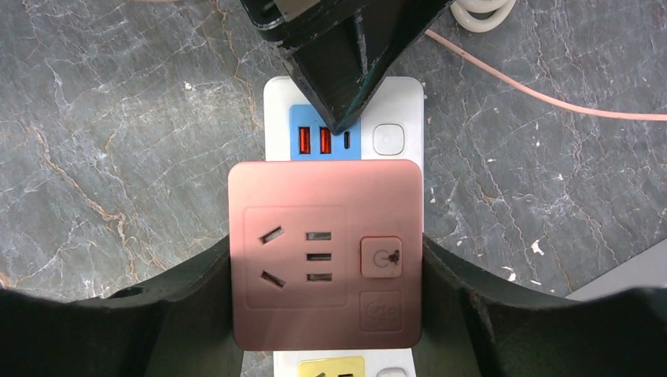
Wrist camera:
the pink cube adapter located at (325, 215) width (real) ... 5.8 cm
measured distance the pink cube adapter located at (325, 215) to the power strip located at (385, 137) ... 7.7 cm
